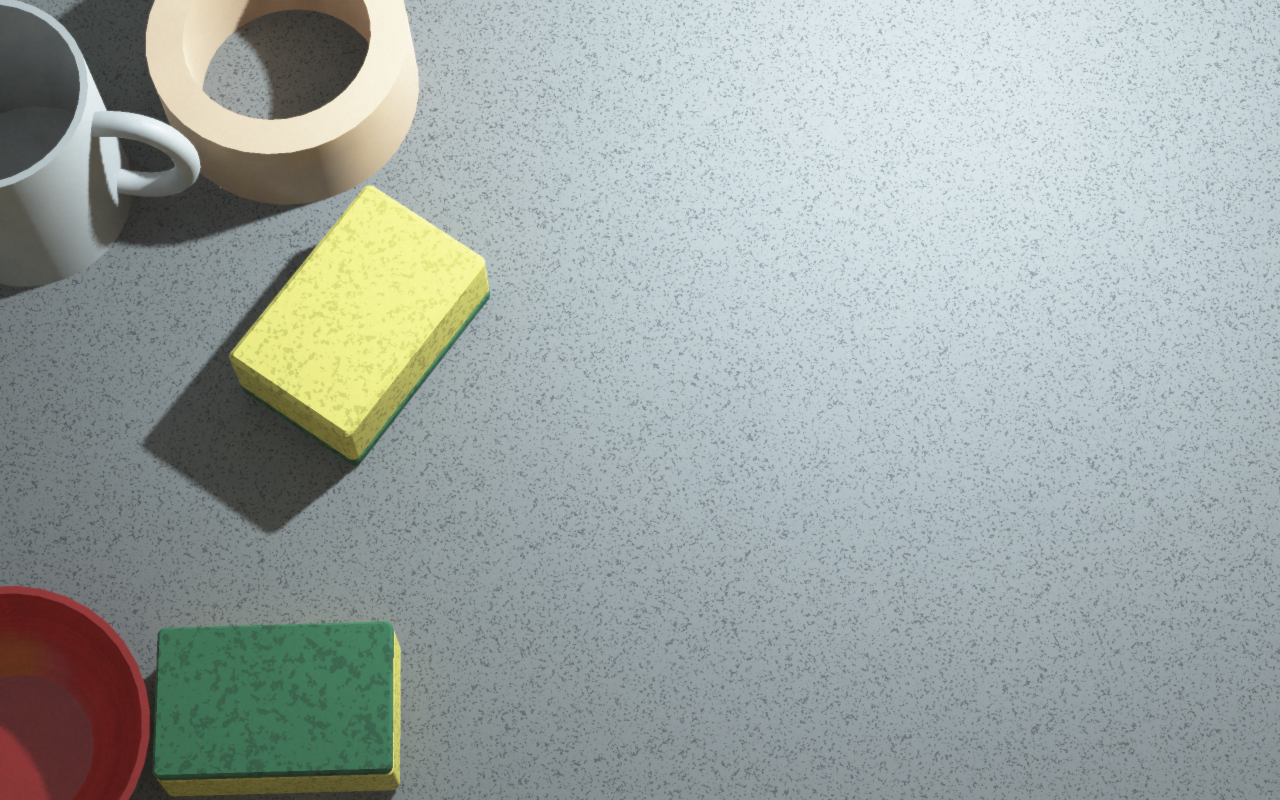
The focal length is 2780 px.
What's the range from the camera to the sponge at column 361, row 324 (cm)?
108.6 cm
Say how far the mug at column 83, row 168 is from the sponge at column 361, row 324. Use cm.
12.3 cm
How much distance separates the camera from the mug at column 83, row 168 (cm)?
107.8 cm
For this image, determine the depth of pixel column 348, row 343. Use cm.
108.3 cm
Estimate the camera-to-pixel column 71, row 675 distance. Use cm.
106.7 cm
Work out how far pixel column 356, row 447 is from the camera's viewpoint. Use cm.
108.6 cm
